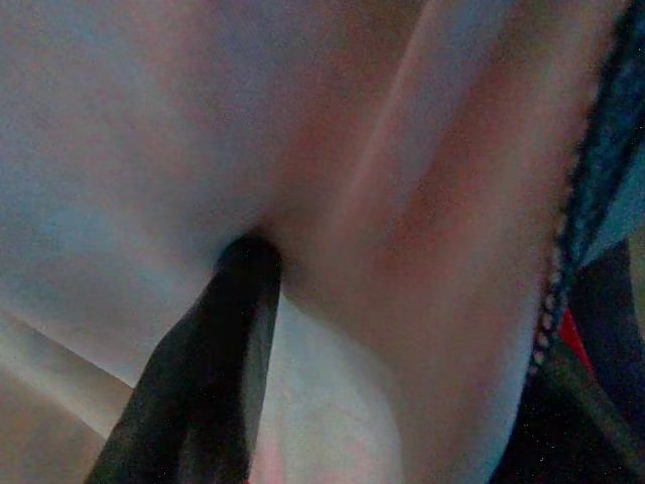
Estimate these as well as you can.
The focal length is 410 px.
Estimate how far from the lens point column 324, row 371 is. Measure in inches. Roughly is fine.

approx. 4 in

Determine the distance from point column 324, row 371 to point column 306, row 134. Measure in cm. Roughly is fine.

approx. 7 cm

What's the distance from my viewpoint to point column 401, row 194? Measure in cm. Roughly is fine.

approx. 7 cm

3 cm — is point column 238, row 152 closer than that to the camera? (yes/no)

no

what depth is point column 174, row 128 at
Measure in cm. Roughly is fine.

approx. 7 cm

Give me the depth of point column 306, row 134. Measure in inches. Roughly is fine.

approx. 3 in

